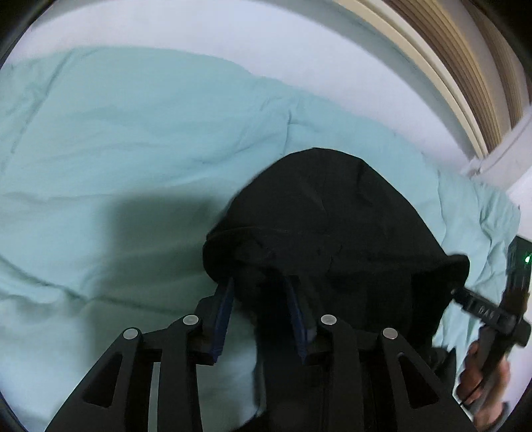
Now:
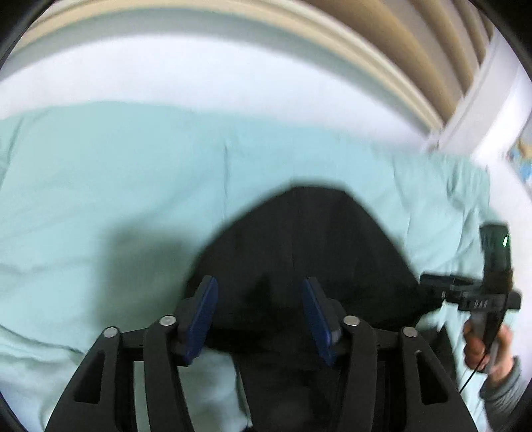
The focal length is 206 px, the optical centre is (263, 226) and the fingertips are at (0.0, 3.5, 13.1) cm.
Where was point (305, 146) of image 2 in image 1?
[366, 134]
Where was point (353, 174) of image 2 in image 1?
[403, 175]
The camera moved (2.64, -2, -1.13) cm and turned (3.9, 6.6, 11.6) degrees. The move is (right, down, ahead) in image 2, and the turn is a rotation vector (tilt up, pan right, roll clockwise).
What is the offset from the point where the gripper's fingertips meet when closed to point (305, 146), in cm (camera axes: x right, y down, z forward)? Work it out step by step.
Match in image 1: (366, 134)
Lens distortion: too large to triangulate
Estimated depth ~ 28.0 cm
Right of the camera ~ 6.1 cm
Down from the camera ~ -11.7 cm
From the fingertips = (right, down, depth) - fingertips = (6.1, -11.7, 28.0) - (0.0, 3.5, 13.1) = (6.1, -15.2, 14.9) cm
Between the fingers? no
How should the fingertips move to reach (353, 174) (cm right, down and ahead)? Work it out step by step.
Match in image 1: (403, 175)
Lens distortion: too large to triangulate
Estimated depth ~ 29.9 cm
Right of the camera ~ 14.5 cm
Down from the camera ~ -8.2 cm
From the fingertips = (right, down, depth) - fingertips = (14.5, -8.2, 29.9) - (0.0, 3.5, 13.1) = (14.5, -11.7, 16.8) cm
Between the fingers? no
